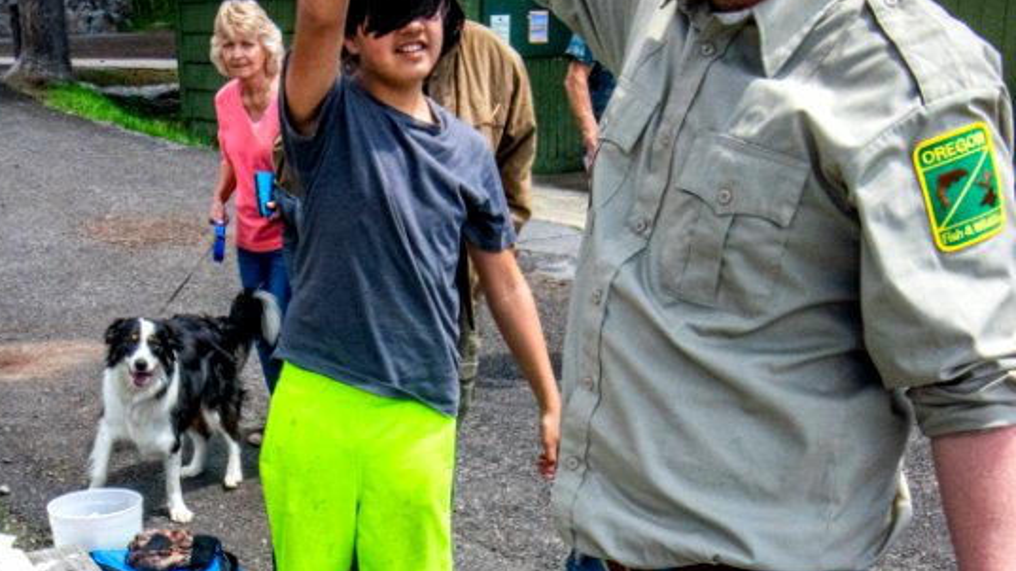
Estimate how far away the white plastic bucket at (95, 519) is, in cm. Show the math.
Edge pixels: (47, 519), (143, 519)
Physical size ≈ 33.7 cm
Size in pixels = 143 − 47 = 96 px
Focal length ≈ 1350 px
Distance = focal length × physical size ÷ size in pixels = 1350 × 33.7 ÷ 96 = 473.9 cm
